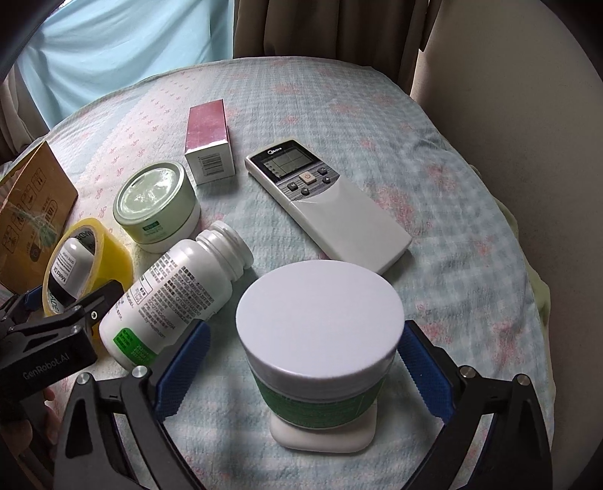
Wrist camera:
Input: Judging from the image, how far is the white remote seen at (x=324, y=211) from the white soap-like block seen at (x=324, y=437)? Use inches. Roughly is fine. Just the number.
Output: 6
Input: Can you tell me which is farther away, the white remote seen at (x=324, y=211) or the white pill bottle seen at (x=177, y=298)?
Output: white remote
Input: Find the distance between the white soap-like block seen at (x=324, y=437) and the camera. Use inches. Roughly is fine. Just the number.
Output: 4
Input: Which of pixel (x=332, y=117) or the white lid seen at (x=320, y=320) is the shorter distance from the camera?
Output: white lid seen at (x=320, y=320)
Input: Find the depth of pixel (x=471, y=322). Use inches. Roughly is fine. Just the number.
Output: 5
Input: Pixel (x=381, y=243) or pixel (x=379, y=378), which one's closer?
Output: pixel (x=379, y=378)
